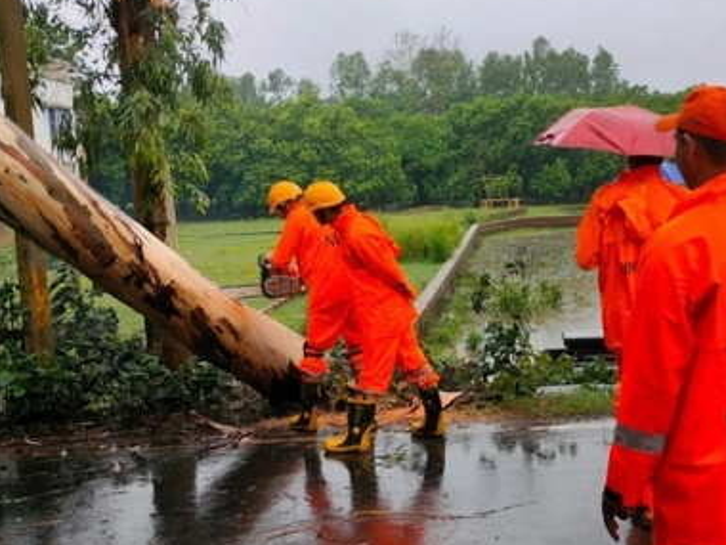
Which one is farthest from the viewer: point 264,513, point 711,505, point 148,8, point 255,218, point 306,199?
point 255,218

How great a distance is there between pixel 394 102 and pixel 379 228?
6964 centimetres

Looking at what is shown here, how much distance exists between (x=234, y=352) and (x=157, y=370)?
0.68m

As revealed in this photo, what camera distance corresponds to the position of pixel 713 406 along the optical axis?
2663 millimetres

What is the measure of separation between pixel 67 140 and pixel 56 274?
1.33 meters

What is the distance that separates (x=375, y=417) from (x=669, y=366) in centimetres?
468

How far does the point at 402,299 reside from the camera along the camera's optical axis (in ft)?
22.3

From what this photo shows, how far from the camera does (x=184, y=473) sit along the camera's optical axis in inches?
253

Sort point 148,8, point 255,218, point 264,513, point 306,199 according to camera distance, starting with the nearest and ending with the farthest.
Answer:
point 264,513 < point 306,199 < point 148,8 < point 255,218

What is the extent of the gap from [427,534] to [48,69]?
18.2ft

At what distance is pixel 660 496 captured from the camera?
9.08 ft

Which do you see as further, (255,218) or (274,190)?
(255,218)

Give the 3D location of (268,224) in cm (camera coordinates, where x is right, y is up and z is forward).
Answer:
(-384, 196, 4481)

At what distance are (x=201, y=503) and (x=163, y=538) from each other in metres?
0.54

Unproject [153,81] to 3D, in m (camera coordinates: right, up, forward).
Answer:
(-1.62, 1.49, 8.58)

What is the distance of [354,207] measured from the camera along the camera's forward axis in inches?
271

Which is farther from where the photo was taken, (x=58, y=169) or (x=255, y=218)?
(x=255, y=218)

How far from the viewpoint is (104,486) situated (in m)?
6.25

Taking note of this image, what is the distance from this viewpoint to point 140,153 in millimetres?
8421

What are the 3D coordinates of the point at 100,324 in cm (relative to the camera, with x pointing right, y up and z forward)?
(-191, -38, 807)

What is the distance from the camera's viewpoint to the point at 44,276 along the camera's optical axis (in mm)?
7748

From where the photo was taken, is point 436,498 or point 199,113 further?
point 199,113

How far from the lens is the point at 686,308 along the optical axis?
2633 millimetres
